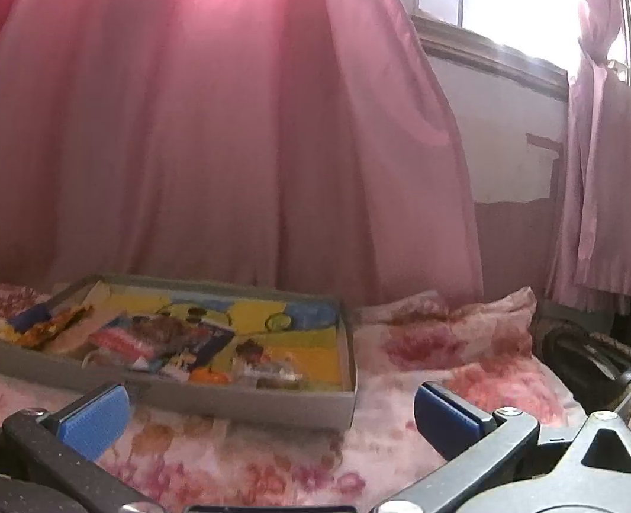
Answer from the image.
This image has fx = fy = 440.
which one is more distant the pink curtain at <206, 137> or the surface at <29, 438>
The pink curtain at <206, 137>.

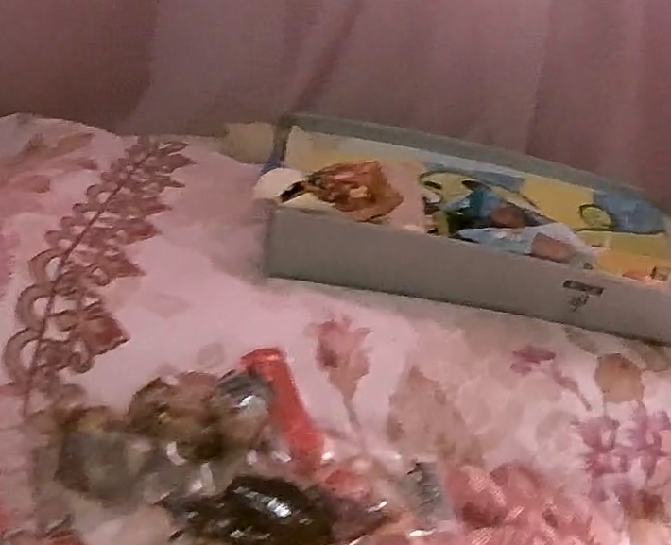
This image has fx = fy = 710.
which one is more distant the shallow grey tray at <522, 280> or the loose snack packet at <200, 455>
The shallow grey tray.

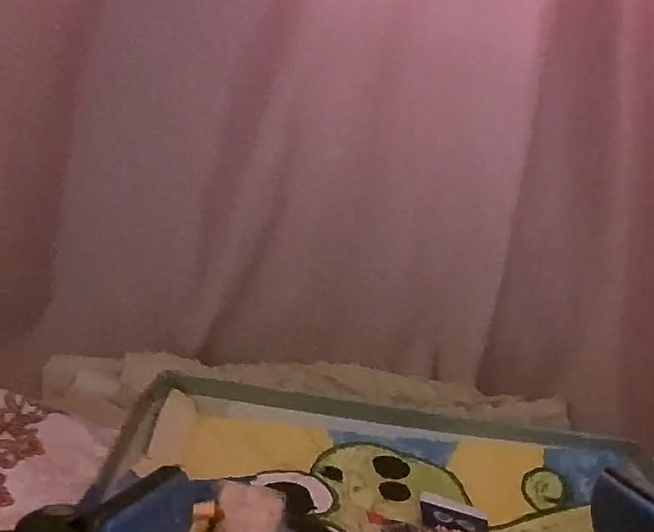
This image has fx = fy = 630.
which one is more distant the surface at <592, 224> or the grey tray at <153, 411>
The surface at <592, 224>.

